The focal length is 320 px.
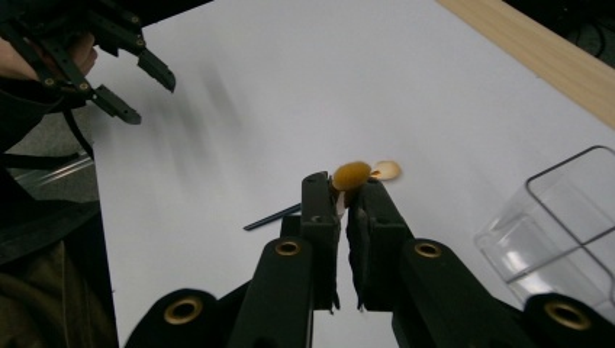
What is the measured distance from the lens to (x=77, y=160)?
47.09 inches

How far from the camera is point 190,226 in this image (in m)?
0.32

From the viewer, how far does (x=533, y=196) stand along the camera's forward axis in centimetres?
18.3

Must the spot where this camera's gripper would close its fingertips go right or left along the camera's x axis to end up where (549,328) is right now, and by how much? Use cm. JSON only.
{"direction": "right", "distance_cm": 3.1}

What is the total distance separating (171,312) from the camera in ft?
0.18

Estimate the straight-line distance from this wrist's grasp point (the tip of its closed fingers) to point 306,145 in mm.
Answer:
238

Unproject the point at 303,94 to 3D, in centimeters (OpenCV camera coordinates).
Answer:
(-0.4, -9.7, 38.7)

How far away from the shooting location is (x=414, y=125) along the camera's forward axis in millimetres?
341

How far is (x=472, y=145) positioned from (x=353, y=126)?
0.404ft

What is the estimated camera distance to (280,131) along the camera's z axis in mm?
362

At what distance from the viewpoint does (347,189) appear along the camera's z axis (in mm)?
94

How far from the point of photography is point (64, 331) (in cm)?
35.0

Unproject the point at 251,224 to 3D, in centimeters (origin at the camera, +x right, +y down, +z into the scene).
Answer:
(-5.4, 4.9, 30.7)

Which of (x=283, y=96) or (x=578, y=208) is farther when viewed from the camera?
(x=283, y=96)

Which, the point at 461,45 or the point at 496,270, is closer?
the point at 496,270

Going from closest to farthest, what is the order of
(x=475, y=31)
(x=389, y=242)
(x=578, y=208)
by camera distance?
1. (x=389, y=242)
2. (x=578, y=208)
3. (x=475, y=31)

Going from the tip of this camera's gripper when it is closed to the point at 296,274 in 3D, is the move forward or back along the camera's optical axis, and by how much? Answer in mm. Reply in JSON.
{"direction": "back", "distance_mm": 50}

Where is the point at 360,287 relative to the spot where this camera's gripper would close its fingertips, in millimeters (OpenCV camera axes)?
(5, 22, -33)

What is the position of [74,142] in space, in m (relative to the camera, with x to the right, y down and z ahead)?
(-0.934, -0.125, 1.258)

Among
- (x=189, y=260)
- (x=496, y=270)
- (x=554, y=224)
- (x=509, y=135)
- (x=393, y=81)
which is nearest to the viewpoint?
(x=554, y=224)

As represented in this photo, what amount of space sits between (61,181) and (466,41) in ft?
4.49

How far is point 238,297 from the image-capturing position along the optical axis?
64 millimetres

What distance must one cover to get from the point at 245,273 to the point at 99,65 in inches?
16.18

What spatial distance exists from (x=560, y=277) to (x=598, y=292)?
0.072 feet

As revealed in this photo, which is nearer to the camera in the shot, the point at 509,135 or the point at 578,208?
the point at 578,208

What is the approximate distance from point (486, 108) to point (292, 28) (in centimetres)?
28.4

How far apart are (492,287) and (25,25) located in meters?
0.43
